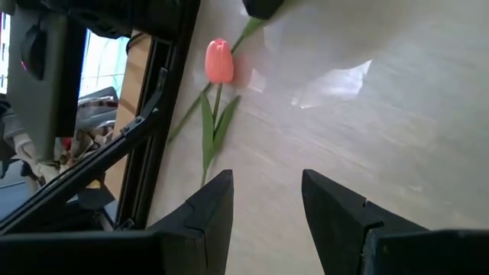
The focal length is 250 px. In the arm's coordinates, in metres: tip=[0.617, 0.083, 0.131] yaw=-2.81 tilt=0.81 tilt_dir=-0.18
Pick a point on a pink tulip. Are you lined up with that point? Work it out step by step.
Pink tulip: pixel (219, 67)
Going straight down, the gripper lands at: (364, 161)
Error right in the picture ≈ -0.144 m
Error up in the picture ≈ 0.096 m
Picture right, in the arm's axes = (cos(yaw), sin(yaw)) = (cos(-2.81), sin(-2.81)) = (-0.946, -0.326)
Picture up, in the arm's axes = (-sin(yaw), cos(yaw)) = (0.326, -0.946)
Move = error right × picture right + error up × picture up = -0.144 × (-0.946, -0.326) + 0.096 × (0.326, -0.946) = (0.168, -0.044) m
New position = tip + move = (0.617, 0.083) + (0.168, -0.044) = (0.785, 0.039) m
Length of the move = √(0.168² + (-0.044)²) = 0.174 m
Lined up (within 0.02 m)? 0.174 ≥ 0.02, so no
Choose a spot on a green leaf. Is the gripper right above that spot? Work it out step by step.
Green leaf: pixel (226, 115)
Going straight down, the gripper lands at: (364, 161)
Error right in the picture ≈ -0.153 m
Error up in the picture ≈ 0.045 m
Picture right, in the arm's axes = (cos(yaw), sin(yaw)) = (cos(-2.81), sin(-2.81)) = (-0.946, -0.326)
Picture up, in the arm's axes = (-sin(yaw), cos(yaw)) = (0.326, -0.946)
Move = error right × picture right + error up × picture up = -0.153 × (-0.946, -0.326) + 0.045 × (0.326, -0.946) = (0.159, 0.007) m
New position = tip + move = (0.617, 0.083) + (0.159, 0.007) = (0.776, 0.090) m
Length of the move = √(0.159² + 0.007²) = 0.159 m
Lined up (within 0.02 m)? 0.159 ≥ 0.02, so no
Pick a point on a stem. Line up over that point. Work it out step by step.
Stem: pixel (219, 87)
Going straight down, the gripper lands at: (364, 161)
Error right in the picture ≈ -0.165 m
Error up in the picture ≈ 0.080 m
Picture right, in the arm's axes = (cos(yaw), sin(yaw)) = (cos(-2.81), sin(-2.81)) = (-0.946, -0.326)
Picture up, in the arm's axes = (-sin(yaw), cos(yaw)) = (0.326, -0.946)
Move = error right × picture right + error up × picture up = -0.165 × (-0.946, -0.326) + 0.080 × (0.326, -0.946) = (0.182, -0.022) m
New position = tip + move = (0.617, 0.083) + (0.182, -0.022) = (0.799, 0.061) m
Length of the move = √(0.182² + (-0.022)²) = 0.183 m
Lined up before the move (within 0.02 m)? 0.183 ≥ 0.02, so no
